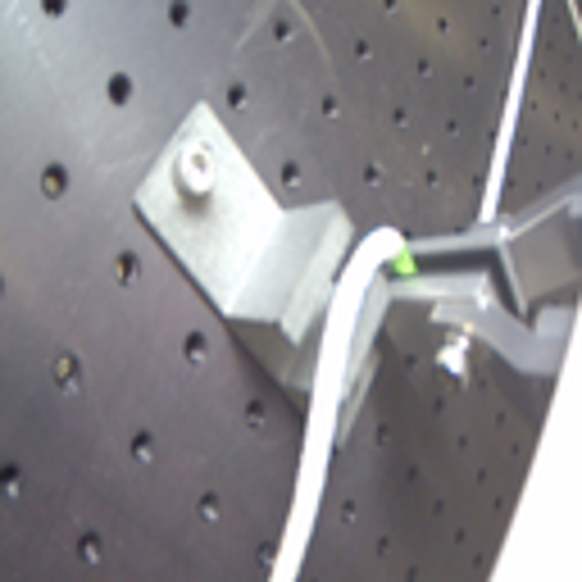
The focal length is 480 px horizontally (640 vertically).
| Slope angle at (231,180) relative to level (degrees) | 1° |
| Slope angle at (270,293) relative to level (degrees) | 90° |
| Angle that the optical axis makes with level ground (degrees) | 55° |
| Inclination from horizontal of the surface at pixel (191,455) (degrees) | 0° |
